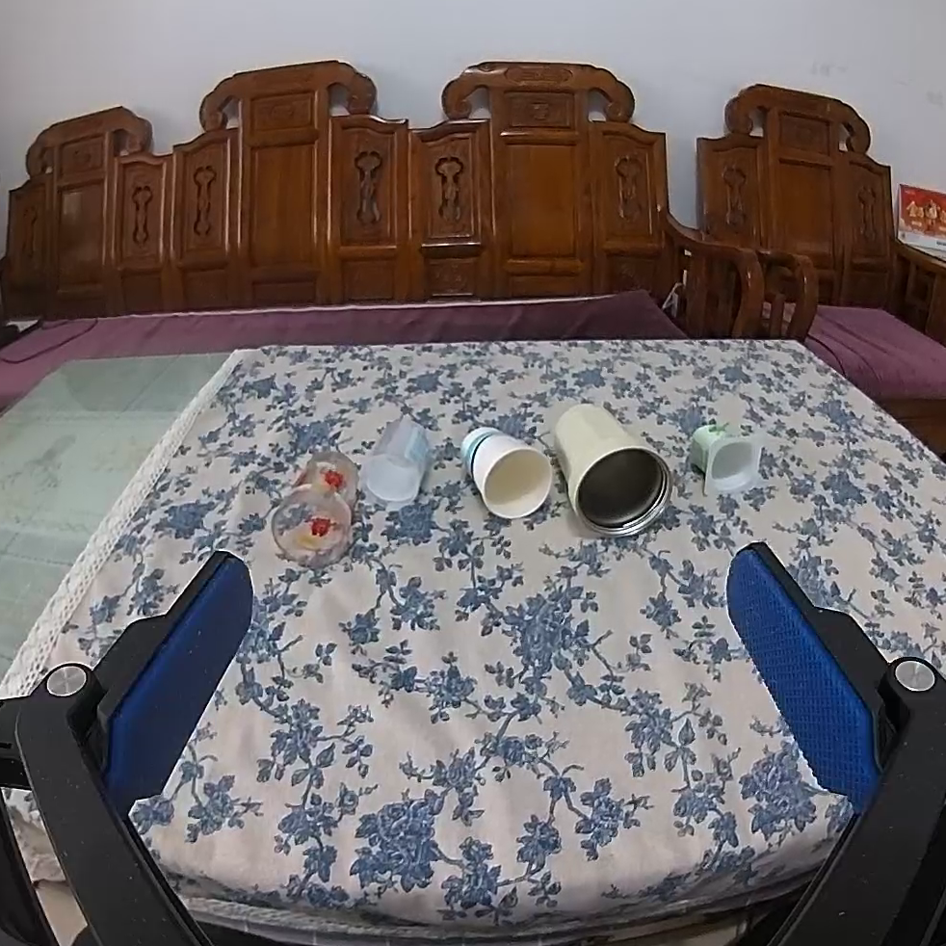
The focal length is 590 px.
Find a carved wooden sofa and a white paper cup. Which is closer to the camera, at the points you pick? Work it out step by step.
Carved wooden sofa: pixel (395, 233), depth ≈ 153.7 cm
White paper cup: pixel (508, 470), depth ≈ 53.5 cm
Comparison: 53.5 < 153.7
Closer to the camera: white paper cup
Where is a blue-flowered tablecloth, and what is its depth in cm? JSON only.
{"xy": [492, 656], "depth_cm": 39.7}
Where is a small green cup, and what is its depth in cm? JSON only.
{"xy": [726, 458], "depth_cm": 56.7}
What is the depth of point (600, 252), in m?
1.552
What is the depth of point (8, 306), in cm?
149.2
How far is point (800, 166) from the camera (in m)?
1.518
